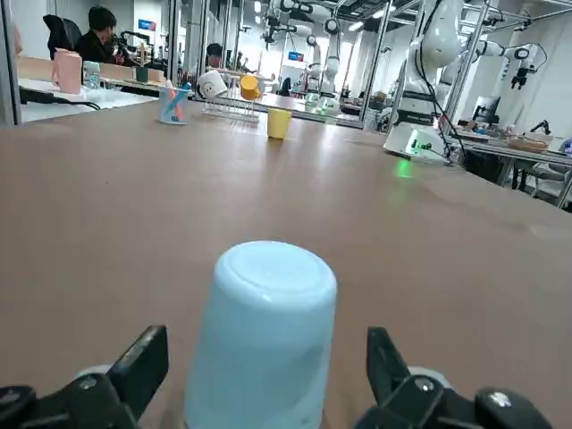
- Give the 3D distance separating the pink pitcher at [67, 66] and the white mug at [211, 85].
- 55.5 cm
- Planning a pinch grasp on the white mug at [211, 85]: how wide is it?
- 10.1 cm
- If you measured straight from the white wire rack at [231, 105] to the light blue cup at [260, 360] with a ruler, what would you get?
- 150.4 cm
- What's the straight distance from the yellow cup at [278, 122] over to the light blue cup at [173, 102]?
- 31.4 cm
